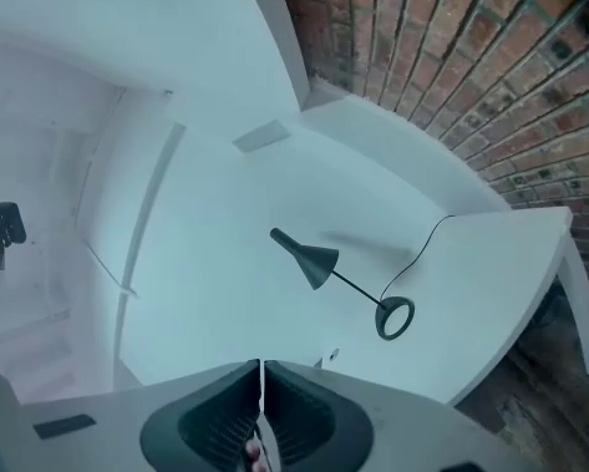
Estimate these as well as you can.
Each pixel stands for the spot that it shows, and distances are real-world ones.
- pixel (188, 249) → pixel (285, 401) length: 99.2 cm.
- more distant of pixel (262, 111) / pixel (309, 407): Pixel (262, 111).
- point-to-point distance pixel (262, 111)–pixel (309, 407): 82.7 cm.
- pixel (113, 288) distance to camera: 97.3 cm.
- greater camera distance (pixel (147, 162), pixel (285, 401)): Pixel (147, 162).
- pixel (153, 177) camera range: 88.3 cm.
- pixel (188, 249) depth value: 89.2 cm.
